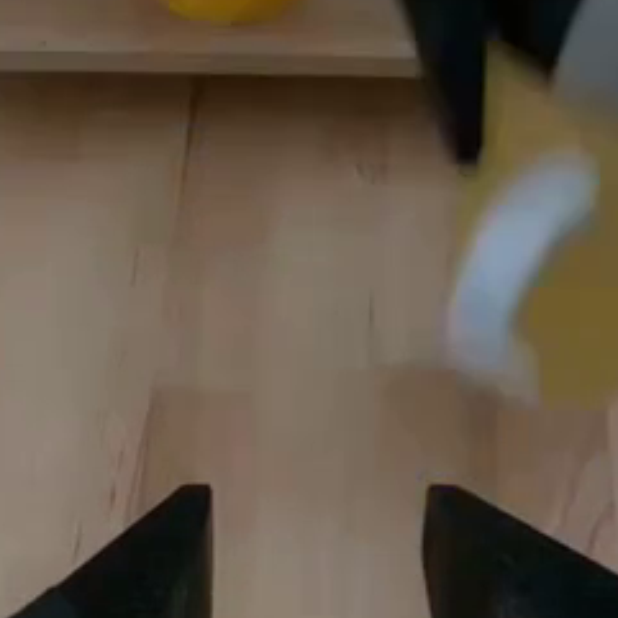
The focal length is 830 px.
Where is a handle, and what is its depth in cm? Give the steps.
Position in the image: (534, 216)
Edge pixels: (484, 381), (550, 158)
Apparent span = sqrt((550 - 484)**2 + (381 - 158)**2) = 233 px
True span ~ 5.5 cm
Distance = focal length * true span / apparent span = 830 * 5.5 / 233 = 19.6 cm
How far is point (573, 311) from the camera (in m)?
0.20
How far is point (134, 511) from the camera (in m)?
0.32
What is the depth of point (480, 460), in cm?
33.1
